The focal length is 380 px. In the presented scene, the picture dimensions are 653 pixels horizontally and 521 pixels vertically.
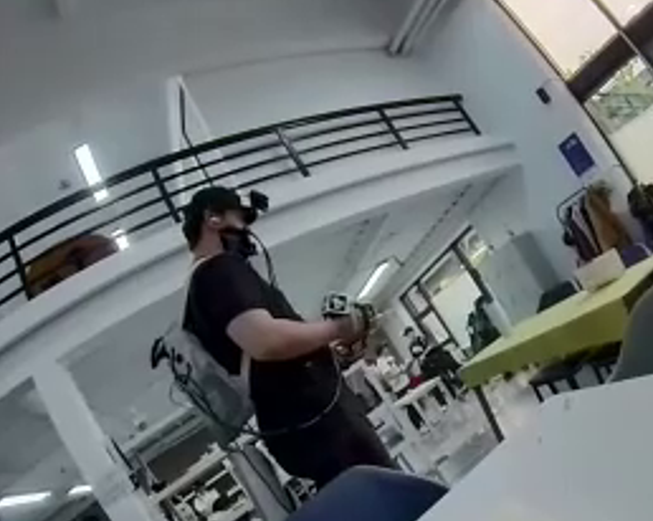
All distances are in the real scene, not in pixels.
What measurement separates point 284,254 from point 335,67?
260.9 cm

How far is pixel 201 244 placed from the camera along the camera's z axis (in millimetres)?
1277

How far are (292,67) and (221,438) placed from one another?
4.556 meters

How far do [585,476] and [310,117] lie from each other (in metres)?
4.221

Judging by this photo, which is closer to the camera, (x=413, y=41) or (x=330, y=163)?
(x=330, y=163)

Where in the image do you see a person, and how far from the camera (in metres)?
[261, 342], 0.941 metres

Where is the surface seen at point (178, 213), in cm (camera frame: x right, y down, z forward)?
(-122.5, -40.9, 339.7)

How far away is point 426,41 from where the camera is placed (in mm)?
5090

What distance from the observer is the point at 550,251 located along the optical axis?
166.12 inches

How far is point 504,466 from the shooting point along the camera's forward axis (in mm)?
405

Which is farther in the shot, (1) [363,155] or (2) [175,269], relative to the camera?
(1) [363,155]

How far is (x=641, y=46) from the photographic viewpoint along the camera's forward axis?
2.922 meters

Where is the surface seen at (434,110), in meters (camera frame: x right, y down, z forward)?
(1.207, -1.890, 4.683)

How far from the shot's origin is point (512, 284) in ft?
14.446

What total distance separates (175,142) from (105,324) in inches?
92.50

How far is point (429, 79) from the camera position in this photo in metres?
5.052

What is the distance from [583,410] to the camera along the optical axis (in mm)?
397

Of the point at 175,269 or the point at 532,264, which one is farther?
the point at 532,264
